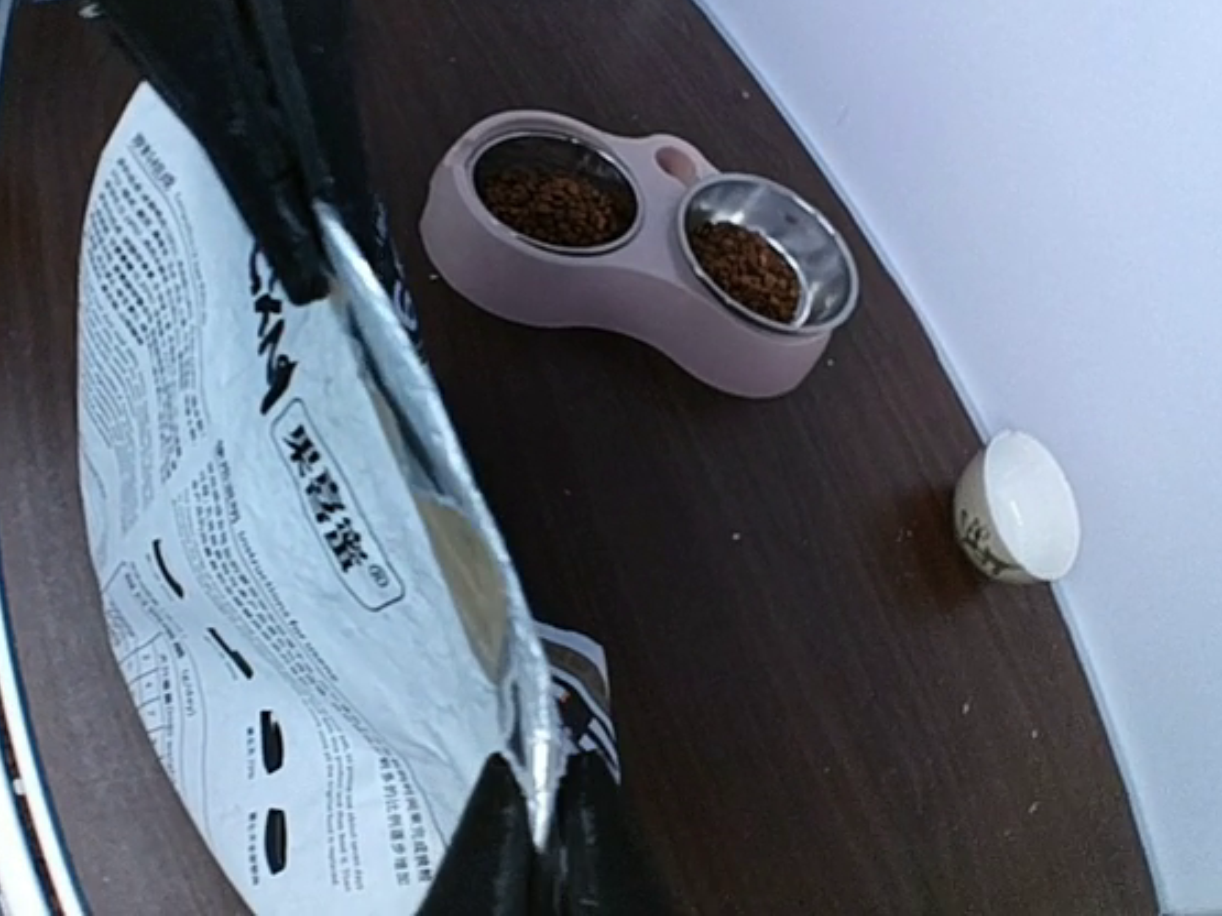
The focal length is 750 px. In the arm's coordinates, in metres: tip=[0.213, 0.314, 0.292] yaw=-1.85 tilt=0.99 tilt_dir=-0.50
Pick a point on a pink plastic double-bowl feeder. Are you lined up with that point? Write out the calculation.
Pink plastic double-bowl feeder: at (644, 287)
Spot straight below the gripper: (460, 784)
Gap right in the image ≈ 0.142 m
Gap up in the image ≈ 0.291 m
Image right, in the arm's axes = (cos(yaw), sin(yaw)) = (cos(-1.85), sin(-1.85)) = (-0.276, -0.961)
Image up, in the arm's axes = (-sin(yaw), cos(yaw)) = (0.961, -0.276)
Move = gap right × image right + gap up × image up = 0.142 × (-0.276, -0.961) + 0.291 × (0.961, -0.276) = (0.240, -0.217) m
Target = tip + move = (0.213, 0.314) + (0.240, -0.217) = (0.453, 0.097) m
Length of the move = √(0.240² + (-0.217)²) = 0.324 m
Lined up (within 0.02 m)? 0.324 ≥ 0.02, so no
